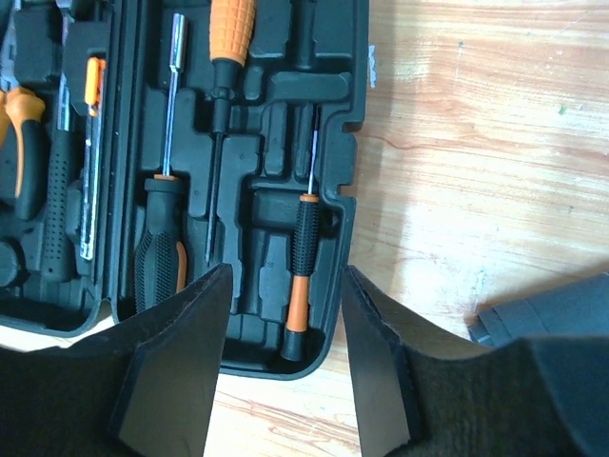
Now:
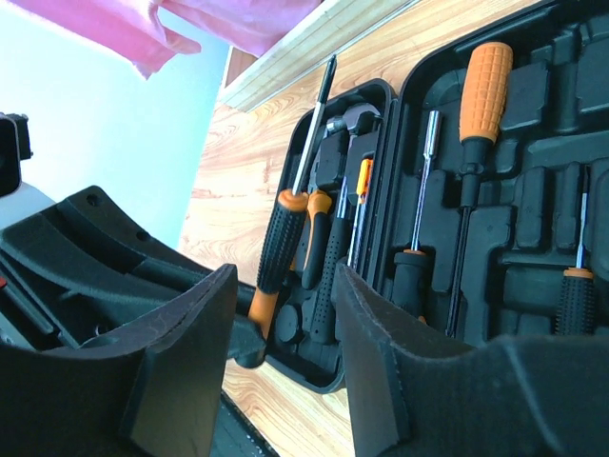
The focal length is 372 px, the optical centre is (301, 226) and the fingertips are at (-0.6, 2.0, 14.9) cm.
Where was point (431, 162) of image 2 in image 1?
[178, 76]
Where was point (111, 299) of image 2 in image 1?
out of view
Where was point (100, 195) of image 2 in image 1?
out of view
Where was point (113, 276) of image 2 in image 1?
out of view
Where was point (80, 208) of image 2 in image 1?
out of view
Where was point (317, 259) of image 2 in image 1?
[34, 182]
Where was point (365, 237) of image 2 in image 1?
[106, 159]
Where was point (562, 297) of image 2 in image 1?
[299, 218]
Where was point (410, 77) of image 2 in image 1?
out of view
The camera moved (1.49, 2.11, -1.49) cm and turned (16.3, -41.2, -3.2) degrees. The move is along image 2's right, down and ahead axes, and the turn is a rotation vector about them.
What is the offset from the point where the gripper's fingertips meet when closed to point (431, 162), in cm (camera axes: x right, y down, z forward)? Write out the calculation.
Match in image 1: (178, 76)
Lens distortion: small, but the point shifts too little to triangulate reliably
Estimated depth ~ 25.1 cm
Right of the camera = (x - centre x) * depth / focal length = (431 - 301) * 25.1 / 372 = 8.8 cm
Down from the camera = (y - centre y) * depth / focal length = (162 - 226) * 25.1 / 372 = -4.3 cm
Offset = (right, down, depth) - fingertips = (8.8, -4.3, 25.1) - (-0.6, 2.0, 14.9) = (9.4, -6.3, 10.2) cm
Between the fingers? no
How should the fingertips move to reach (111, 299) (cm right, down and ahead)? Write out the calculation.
Match in image 1: out of view, so can't triangulate
Estimated depth ~ 15.9 cm
Right of the camera = (x - centre x) * depth / focal length = (111 - 301) * 15.9 / 372 = -8.1 cm
Down from the camera = (y - centre y) * depth / focal length = (299 - 226) * 15.9 / 372 = 3.1 cm
Offset = (right, down, depth) - fingertips = (-8.1, 3.1, 15.9) - (-0.6, 2.0, 14.9) = (-7.5, 1.1, 1.0) cm
Between the fingers? no
